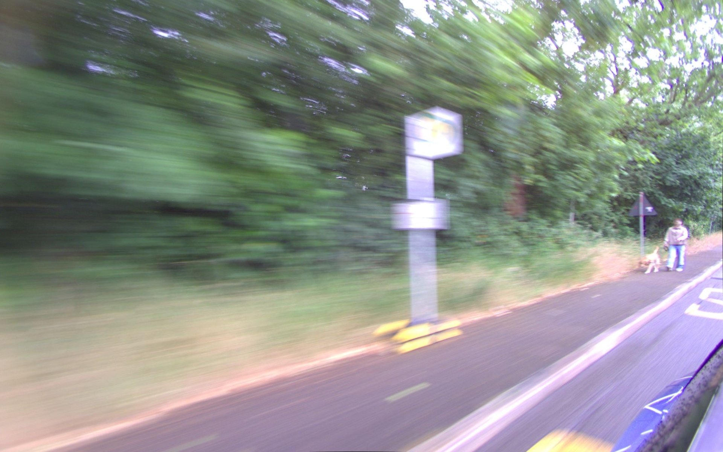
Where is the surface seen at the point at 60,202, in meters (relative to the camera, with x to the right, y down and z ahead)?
(-3.19, -0.20, 4.02)

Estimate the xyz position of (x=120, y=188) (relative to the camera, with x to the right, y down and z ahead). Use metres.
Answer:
(-2.08, -0.28, 3.30)

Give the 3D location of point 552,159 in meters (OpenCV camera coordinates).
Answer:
(5.62, -1.73, 10.73)

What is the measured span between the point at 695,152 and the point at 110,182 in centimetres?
2340

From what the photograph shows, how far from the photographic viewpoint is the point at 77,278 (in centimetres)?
382

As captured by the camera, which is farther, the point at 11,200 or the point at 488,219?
the point at 488,219

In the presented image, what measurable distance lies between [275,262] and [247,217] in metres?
0.91

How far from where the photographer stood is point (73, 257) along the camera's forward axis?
414 centimetres

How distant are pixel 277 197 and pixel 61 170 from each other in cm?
251

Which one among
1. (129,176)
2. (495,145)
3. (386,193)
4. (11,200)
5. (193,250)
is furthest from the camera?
(495,145)

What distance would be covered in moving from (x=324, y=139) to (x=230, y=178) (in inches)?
53.4

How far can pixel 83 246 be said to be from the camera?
423cm

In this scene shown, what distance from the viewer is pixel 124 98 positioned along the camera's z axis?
326 cm

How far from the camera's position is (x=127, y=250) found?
14.7 feet

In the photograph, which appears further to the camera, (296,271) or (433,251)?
(433,251)

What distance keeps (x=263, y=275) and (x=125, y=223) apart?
6.14ft

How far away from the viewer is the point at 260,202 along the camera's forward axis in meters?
5.06

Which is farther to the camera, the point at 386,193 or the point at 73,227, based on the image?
the point at 386,193

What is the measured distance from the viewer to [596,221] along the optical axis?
54.3 ft

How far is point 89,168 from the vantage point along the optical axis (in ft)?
10.7

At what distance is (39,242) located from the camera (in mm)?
3936

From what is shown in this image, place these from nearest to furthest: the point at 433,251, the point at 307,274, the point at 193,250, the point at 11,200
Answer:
the point at 11,200 < the point at 193,250 < the point at 307,274 < the point at 433,251

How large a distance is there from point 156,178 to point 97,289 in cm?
215
